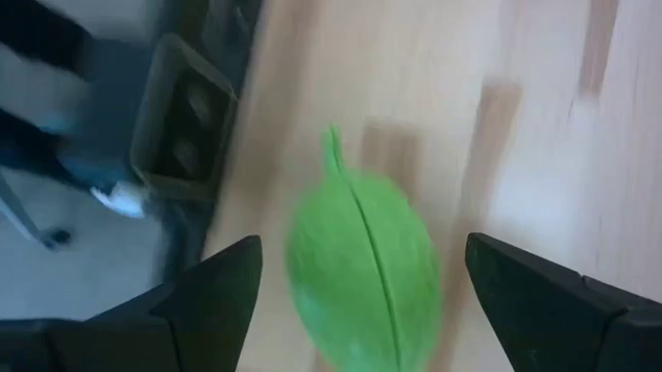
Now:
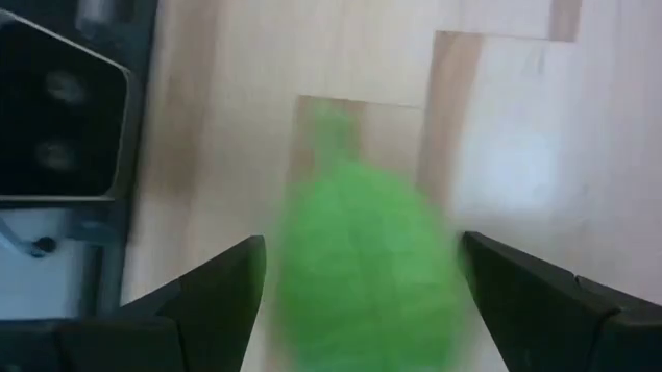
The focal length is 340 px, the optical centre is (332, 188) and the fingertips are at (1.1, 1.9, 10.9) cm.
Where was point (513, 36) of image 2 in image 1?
[548, 90]
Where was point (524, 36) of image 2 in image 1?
[558, 91]
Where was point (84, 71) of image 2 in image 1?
[208, 85]
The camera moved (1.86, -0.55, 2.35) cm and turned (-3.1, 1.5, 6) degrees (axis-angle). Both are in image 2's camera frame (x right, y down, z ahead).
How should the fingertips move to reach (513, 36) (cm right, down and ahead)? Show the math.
Match in image 1: (548, 90)
Lens distortion: small, but the shift is too small to rely on once the turn is undone
Estimated depth ~ 10.7 cm
Right of the camera = (x - centre x) * depth / focal length = (513 - 332) * 10.7 / 340 = 5.7 cm
Down from the camera = (y - centre y) * depth / focal length = (36 - 188) * 10.7 / 340 = -4.8 cm
Offset = (right, down, depth) - fingertips = (5.7, -4.8, 10.7) - (1.1, 1.9, 10.9) = (4.6, -6.7, -0.2) cm
Between the fingers? no
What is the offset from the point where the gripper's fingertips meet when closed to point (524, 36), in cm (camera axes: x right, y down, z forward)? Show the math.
Match in image 1: (558, 91)
Lens distortion: small, but the shift is too small to rely on once the turn is undone
Estimated depth ~ 10.7 cm
Right of the camera = (x - centre x) * depth / focal length = (524 - 332) * 10.7 / 340 = 6.0 cm
Down from the camera = (y - centre y) * depth / focal length = (36 - 188) * 10.7 / 340 = -4.8 cm
Offset = (right, down, depth) - fingertips = (6.0, -4.8, 10.7) - (1.1, 1.9, 10.9) = (4.9, -6.7, -0.2) cm
Between the fingers? no
